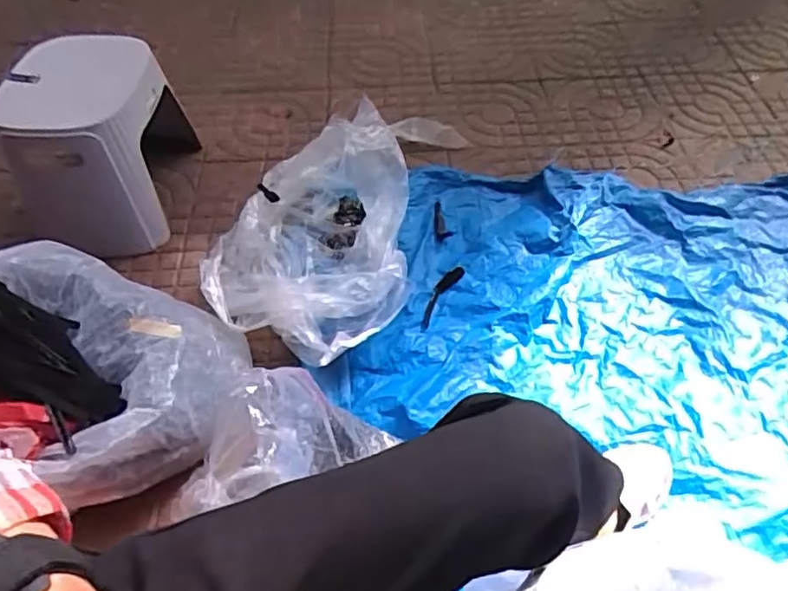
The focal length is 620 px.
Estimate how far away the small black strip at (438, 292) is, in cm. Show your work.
Endpoints: (463, 267), (420, 328)
Physical size ≈ 12.4 cm
Size in the image = √((463 − 420)² + (328 − 267)²) = 75 px
Distance = focal length × physical size / size in the image = 620 × 12.4 / 75 = 102.5 cm
